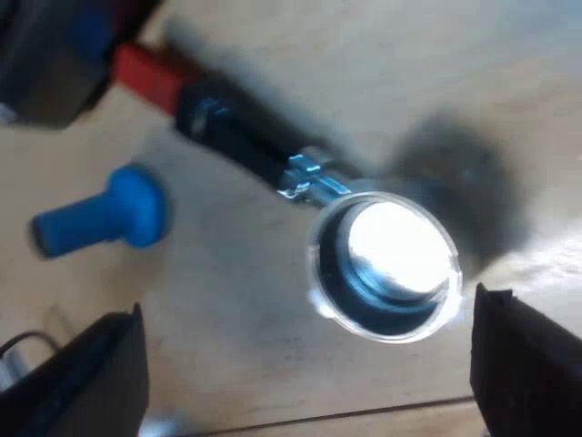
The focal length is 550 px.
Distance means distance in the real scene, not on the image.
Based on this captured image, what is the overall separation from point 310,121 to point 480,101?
3.09 inches

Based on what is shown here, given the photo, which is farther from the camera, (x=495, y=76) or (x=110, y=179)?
(x=110, y=179)

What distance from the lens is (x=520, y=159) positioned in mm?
196

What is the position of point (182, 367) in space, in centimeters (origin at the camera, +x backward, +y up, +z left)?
(-38.4, -9.6, 8.0)

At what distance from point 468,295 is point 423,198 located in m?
0.06

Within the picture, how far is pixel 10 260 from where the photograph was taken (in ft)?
1.73

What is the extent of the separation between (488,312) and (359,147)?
0.15 metres

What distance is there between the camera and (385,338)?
0.21m

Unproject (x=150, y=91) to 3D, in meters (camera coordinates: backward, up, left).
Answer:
(-0.274, 0.067, 0.073)

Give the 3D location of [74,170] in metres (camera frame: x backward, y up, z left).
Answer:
(-0.399, 0.041, 0.160)

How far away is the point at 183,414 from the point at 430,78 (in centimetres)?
30.1

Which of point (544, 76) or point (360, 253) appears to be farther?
point (360, 253)

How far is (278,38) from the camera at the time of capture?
0.815 ft

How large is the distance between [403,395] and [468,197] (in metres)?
0.10

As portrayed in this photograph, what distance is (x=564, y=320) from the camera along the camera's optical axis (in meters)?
0.20

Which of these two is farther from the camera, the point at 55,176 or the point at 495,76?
the point at 55,176

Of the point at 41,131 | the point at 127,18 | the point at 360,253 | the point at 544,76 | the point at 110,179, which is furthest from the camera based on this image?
the point at 41,131

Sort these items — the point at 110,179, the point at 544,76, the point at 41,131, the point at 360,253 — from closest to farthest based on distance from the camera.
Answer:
the point at 544,76 < the point at 360,253 < the point at 110,179 < the point at 41,131

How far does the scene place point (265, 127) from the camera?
25.0 cm

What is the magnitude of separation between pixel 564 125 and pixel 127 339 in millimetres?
156

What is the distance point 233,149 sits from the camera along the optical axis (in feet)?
0.82

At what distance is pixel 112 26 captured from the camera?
27.9cm

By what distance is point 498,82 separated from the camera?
0.19 meters
